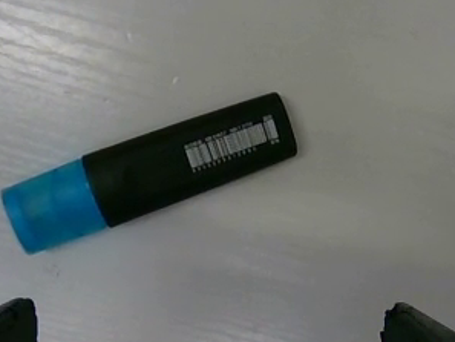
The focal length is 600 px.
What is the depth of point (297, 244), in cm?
23.1
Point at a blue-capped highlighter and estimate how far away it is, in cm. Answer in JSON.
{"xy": [144, 174], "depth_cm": 21.0}
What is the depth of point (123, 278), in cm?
23.2
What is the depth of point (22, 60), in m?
0.214
